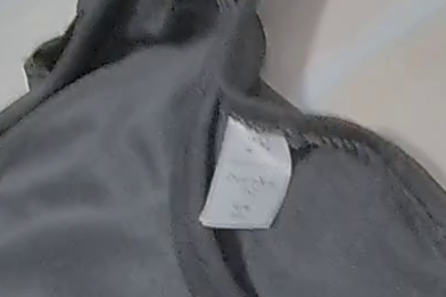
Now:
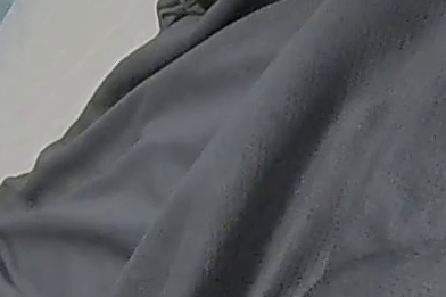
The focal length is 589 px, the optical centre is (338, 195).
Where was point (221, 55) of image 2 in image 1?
[56, 115]
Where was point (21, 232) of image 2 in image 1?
out of view
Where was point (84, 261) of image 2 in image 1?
out of view
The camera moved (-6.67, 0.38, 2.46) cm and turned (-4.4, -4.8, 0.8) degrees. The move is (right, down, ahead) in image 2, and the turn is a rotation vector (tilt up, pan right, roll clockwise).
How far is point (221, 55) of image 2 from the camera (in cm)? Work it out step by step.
In image 1: (56, 115)
Lens distortion: too large to triangulate
Depth: about 27.0 cm
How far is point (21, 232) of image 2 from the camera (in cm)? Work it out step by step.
In image 1: out of view, so can't triangulate
Depth: about 40.3 cm
